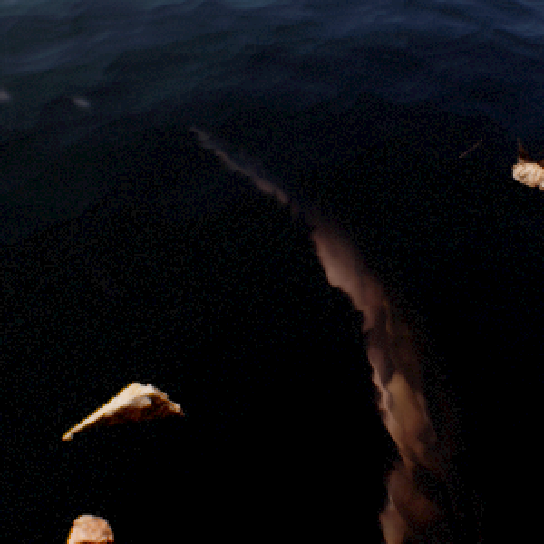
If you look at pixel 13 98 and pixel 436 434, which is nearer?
pixel 436 434

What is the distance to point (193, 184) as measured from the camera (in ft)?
120

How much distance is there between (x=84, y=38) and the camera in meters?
48.0

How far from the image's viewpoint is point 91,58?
4595 cm

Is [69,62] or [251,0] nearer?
[69,62]

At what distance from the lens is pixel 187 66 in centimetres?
4569

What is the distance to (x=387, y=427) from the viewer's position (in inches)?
1037

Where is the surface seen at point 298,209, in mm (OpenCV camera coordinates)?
(1708, -3859, 35187)

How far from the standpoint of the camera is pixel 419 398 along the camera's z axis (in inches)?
1069

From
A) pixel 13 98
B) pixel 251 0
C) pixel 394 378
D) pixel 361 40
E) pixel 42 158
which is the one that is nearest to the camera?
pixel 394 378

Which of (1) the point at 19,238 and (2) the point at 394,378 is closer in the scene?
(2) the point at 394,378

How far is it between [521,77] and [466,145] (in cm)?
1304

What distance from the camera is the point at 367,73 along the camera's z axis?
45.8 metres

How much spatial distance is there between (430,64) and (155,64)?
74.8 feet

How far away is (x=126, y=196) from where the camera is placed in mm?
35835

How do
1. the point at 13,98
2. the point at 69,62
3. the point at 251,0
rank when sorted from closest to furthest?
the point at 13,98
the point at 69,62
the point at 251,0

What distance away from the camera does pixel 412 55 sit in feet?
158

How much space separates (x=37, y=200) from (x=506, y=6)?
163 feet

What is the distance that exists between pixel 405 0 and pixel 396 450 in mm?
47457

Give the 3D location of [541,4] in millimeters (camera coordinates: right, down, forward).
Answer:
(29864, -29715, 56895)

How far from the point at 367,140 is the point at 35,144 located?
834 inches

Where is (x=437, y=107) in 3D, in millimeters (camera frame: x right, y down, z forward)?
(12926, -12783, 42622)

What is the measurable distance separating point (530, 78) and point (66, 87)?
3722cm
